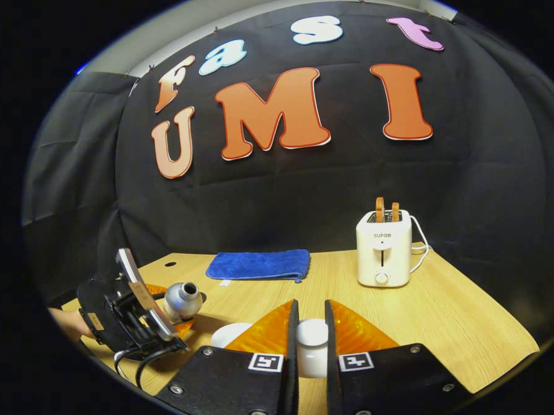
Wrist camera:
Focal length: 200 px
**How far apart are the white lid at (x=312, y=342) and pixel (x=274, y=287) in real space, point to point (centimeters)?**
Around 39.6 cm, point to point.

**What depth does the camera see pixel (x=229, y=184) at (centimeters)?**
Its depth is about 66.5 cm.

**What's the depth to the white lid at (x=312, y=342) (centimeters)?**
The depth is 8.8 cm.

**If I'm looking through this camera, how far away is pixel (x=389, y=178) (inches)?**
That's 19.1 in.

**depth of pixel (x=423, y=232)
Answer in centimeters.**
48.1 cm.

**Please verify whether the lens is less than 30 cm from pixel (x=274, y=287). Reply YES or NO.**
NO

